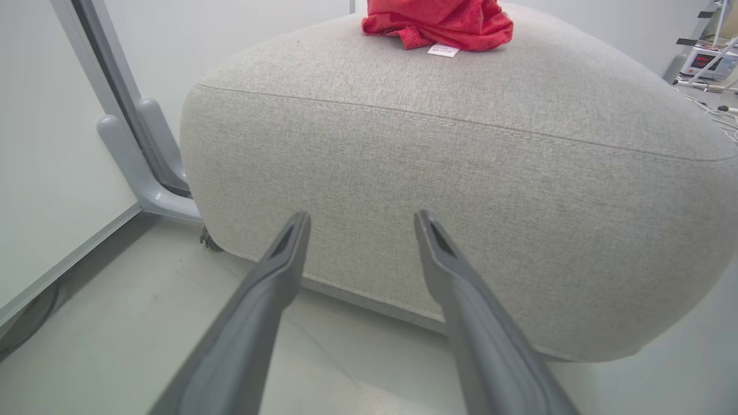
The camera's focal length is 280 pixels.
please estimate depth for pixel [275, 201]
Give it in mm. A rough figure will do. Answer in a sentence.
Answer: The depth is 286 mm.
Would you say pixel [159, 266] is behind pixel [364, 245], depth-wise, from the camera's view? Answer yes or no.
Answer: Yes.
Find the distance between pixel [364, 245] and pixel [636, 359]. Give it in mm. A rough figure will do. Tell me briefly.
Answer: About 444 mm, straight-line.
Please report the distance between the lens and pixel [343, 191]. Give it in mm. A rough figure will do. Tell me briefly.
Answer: Around 252 mm.
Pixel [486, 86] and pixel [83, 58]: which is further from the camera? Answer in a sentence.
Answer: I think pixel [83, 58].
